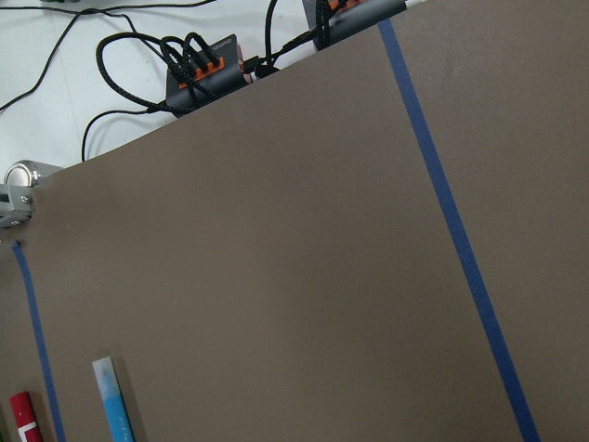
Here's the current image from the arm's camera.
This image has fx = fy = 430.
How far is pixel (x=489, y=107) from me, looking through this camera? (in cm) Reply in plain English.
The camera is 30.5 cm from pixel (x=489, y=107).
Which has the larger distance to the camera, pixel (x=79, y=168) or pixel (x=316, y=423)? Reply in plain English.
Pixel (x=79, y=168).
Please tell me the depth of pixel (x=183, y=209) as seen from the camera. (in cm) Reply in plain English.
Around 38.0 cm.
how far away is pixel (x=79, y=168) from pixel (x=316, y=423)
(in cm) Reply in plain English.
31.7 cm or so.
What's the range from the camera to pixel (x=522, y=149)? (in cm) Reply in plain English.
Roughly 29.7 cm.
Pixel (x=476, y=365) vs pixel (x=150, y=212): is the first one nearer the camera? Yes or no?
yes
